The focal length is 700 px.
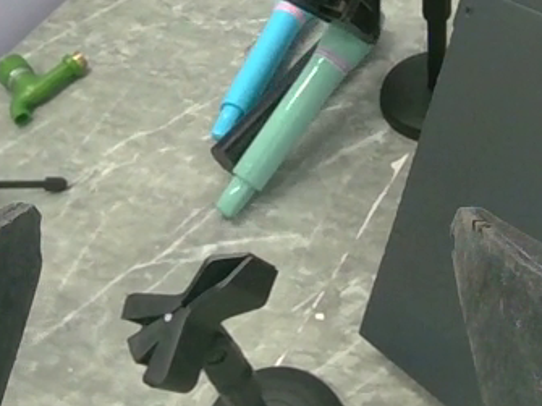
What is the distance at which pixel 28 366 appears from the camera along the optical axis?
1.961 feet

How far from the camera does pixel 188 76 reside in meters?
0.761

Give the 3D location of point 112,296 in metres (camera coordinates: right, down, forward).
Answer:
(-0.138, 0.080, 0.620)

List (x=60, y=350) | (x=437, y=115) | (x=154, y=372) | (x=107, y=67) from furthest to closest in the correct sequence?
(x=107, y=67) > (x=60, y=350) > (x=437, y=115) > (x=154, y=372)

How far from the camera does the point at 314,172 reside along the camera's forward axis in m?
0.655

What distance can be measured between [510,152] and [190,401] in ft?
1.030

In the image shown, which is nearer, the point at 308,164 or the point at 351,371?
the point at 351,371

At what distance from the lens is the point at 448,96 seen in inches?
15.57

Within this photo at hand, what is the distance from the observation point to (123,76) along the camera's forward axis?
78.1cm

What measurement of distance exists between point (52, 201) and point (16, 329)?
58.0 centimetres

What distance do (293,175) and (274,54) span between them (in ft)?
0.385

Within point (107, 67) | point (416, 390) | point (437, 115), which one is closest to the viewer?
point (437, 115)

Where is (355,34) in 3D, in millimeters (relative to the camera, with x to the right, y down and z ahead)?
(73, -147, 601)

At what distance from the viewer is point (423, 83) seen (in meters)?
0.669

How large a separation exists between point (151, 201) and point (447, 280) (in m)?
0.323

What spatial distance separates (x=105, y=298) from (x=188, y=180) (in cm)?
13.5

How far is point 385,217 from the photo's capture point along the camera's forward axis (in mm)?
613

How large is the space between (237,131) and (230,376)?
30.8 cm

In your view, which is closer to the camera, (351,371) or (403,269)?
(403,269)

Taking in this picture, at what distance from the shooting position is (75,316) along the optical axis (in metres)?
0.616

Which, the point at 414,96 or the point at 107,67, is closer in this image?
the point at 414,96

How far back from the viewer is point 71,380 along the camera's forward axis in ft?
1.914

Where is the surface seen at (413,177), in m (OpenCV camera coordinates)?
(0.088, -0.017, 0.436)
